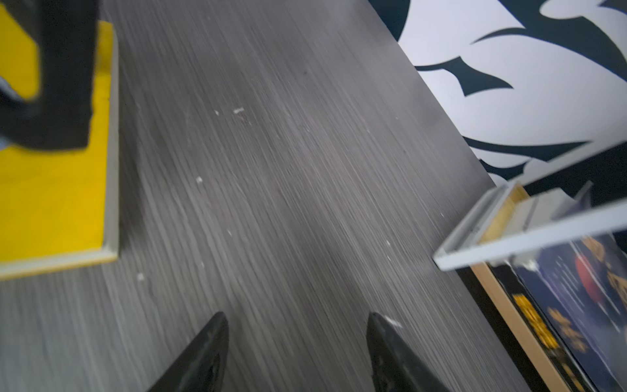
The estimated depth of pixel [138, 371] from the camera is 94 millimeters.
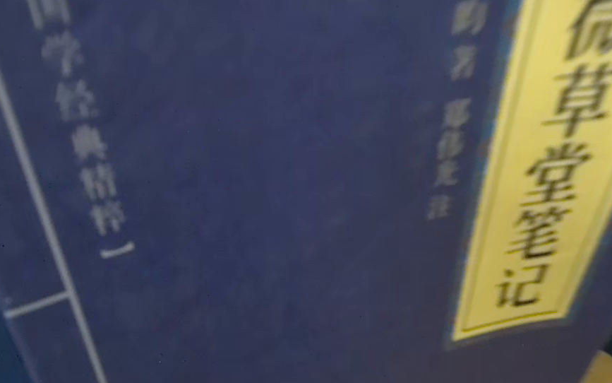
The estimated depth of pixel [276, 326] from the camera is 89 millimeters.
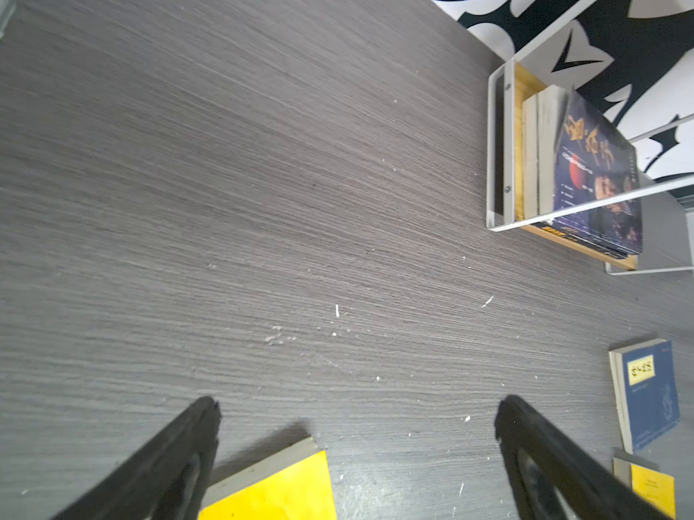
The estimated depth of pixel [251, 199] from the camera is 229 millimeters.
